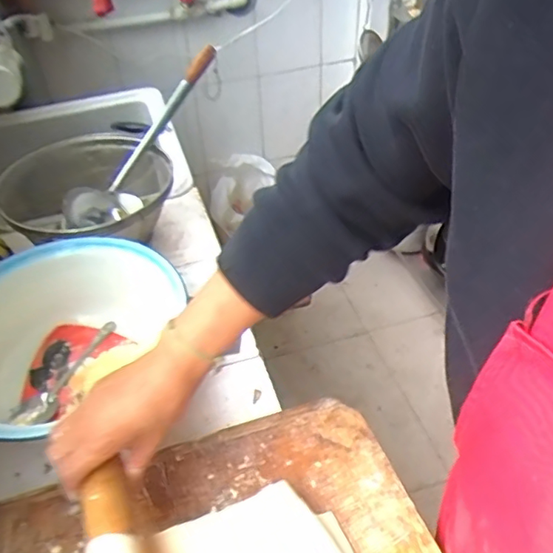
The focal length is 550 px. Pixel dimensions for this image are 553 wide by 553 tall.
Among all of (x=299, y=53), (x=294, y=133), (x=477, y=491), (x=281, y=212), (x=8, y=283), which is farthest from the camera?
(x=294, y=133)

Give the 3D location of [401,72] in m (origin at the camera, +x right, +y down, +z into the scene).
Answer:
(0.069, -0.112, 0.304)

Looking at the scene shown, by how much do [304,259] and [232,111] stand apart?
1194 millimetres

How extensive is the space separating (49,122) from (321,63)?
0.840 meters

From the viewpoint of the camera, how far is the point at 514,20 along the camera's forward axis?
0.637 ft

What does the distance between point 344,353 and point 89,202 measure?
0.951m

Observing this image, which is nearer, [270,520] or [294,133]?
[270,520]

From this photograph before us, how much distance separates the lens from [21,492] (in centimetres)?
54.3

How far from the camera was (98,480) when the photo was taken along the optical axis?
42.9 cm

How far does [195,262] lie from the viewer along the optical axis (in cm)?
80.3

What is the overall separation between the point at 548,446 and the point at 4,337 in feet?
1.988

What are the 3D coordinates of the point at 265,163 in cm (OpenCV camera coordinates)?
(-3.6, -35.4, 173.4)

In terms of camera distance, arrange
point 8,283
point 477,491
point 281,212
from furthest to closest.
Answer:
1. point 8,283
2. point 281,212
3. point 477,491

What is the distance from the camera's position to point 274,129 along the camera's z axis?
5.592 feet

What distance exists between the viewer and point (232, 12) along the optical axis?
1512 mm

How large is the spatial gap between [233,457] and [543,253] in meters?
0.426

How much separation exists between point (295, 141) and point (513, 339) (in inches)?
63.80

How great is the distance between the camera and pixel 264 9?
1.443 metres

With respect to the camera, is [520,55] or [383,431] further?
[383,431]

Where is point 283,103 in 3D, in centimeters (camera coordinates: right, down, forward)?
(2.1, -52.1, 166.7)

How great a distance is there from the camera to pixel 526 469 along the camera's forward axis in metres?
0.206

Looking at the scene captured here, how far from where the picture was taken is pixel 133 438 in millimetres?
426

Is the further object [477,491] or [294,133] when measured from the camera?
[294,133]
